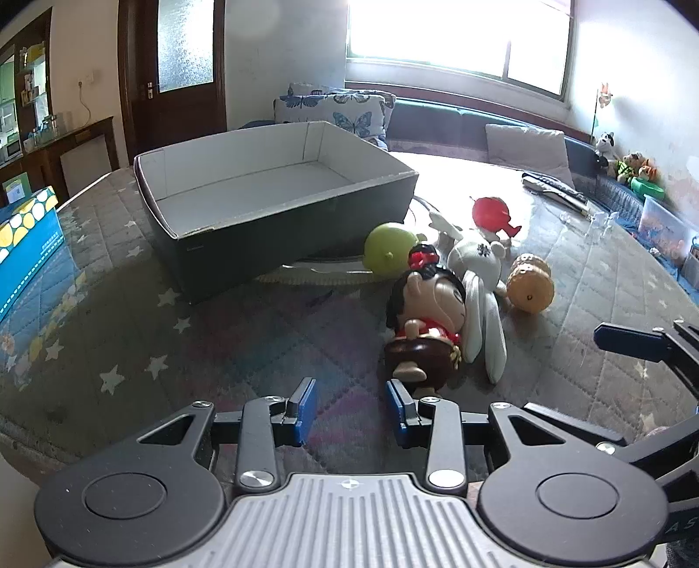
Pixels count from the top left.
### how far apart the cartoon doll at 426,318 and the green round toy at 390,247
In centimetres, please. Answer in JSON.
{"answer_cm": 8.5}

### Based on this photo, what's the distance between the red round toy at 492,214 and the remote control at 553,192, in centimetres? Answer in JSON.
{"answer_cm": 36.2}

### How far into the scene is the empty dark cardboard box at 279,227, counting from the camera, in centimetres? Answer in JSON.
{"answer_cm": 25.8}

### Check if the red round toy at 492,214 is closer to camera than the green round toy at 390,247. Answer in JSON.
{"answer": false}

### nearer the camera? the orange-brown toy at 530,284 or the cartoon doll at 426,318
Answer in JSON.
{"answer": "cartoon doll"}

